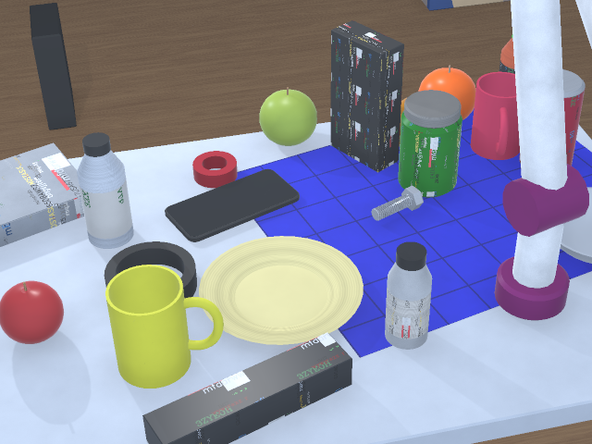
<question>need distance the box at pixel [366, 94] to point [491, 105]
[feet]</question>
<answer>0.5 feet</answer>
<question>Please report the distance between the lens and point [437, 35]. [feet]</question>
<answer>10.5 feet</answer>
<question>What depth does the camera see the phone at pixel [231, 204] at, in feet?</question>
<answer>4.1 feet</answer>
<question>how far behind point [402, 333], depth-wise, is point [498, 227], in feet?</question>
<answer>0.6 feet</answer>
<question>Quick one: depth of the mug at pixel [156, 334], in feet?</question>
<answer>3.3 feet</answer>
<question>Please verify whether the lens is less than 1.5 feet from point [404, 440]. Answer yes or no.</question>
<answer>No</answer>
